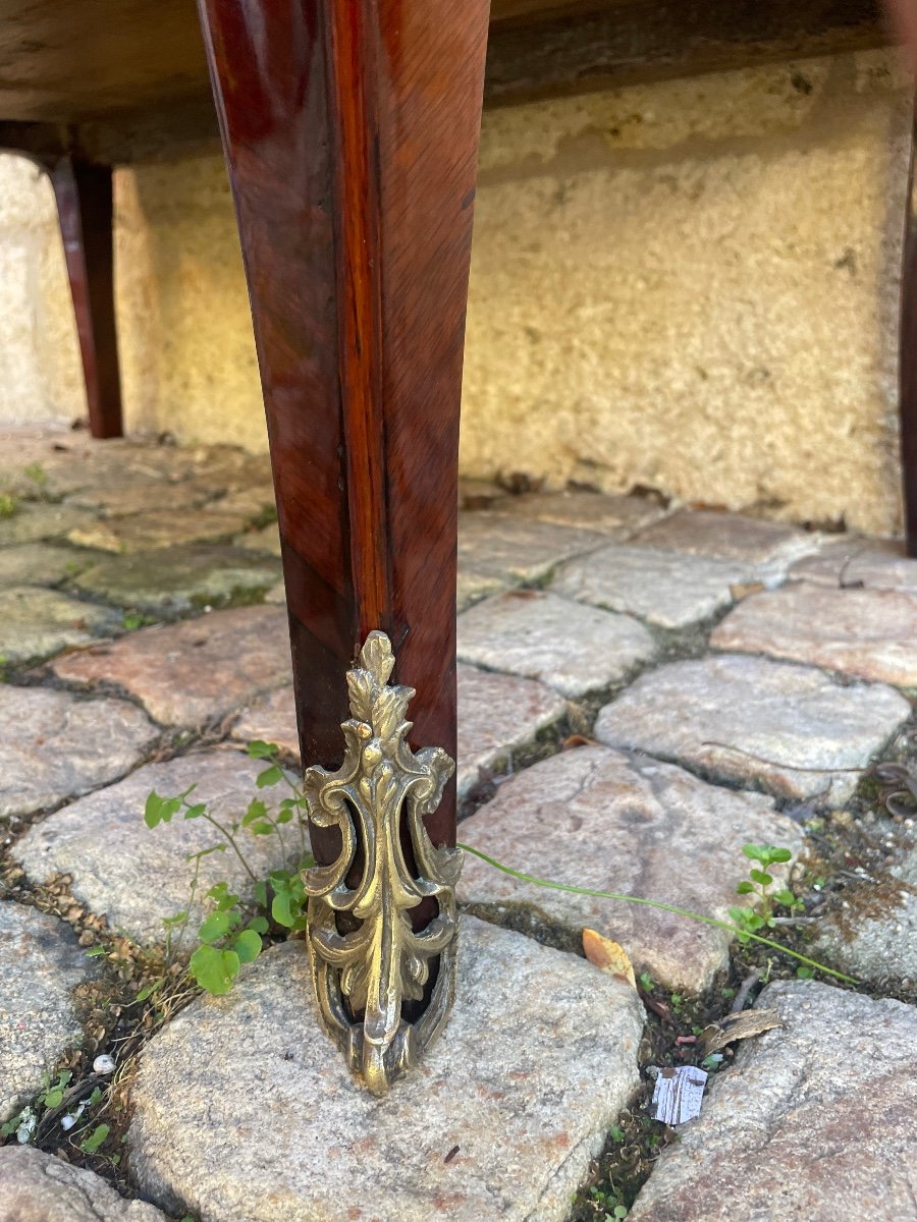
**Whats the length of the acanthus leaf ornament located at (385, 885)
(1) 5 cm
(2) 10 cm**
(2)

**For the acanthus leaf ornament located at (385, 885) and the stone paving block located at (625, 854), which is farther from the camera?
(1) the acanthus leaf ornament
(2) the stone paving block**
(2)

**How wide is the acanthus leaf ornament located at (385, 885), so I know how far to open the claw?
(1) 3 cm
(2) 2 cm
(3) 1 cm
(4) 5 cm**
(1)

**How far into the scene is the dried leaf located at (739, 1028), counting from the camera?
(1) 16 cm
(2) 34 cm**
(2)

